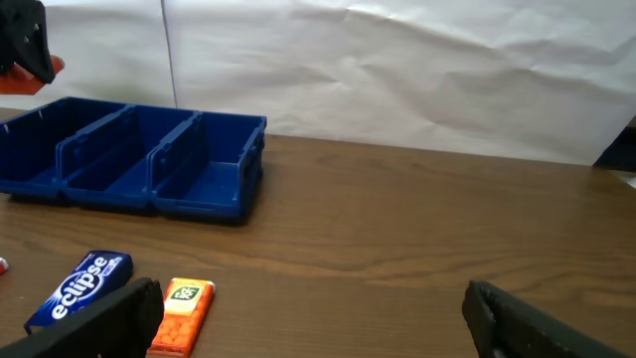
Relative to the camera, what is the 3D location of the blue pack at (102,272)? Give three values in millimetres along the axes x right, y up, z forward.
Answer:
-180, -77, 273
